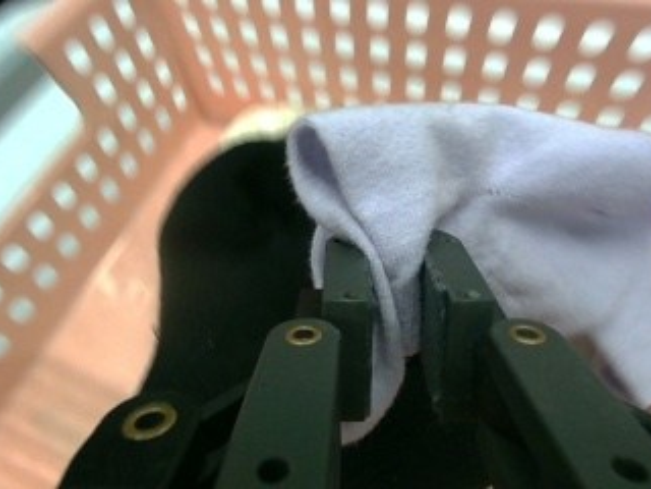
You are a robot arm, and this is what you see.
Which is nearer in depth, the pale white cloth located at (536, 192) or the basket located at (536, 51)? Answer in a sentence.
Of the pale white cloth located at (536, 192) and the basket located at (536, 51), nearest the camera position is the pale white cloth.
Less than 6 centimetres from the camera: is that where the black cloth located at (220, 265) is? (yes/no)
no
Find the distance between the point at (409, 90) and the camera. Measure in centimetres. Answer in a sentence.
The camera is separated from the point at (409, 90) by 18 centimetres.
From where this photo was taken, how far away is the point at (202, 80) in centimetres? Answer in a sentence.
The distance between the lens and the point at (202, 80) is 22 centimetres.
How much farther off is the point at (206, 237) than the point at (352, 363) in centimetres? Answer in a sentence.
Seen from the camera, the point at (206, 237) lies further off than the point at (352, 363) by about 8 centimetres.
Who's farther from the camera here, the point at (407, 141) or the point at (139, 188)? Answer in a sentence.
Of the point at (407, 141) and the point at (139, 188), the one farther from the camera is the point at (139, 188).
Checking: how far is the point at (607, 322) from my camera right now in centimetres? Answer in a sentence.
The camera sees the point at (607, 322) at a depth of 11 centimetres.
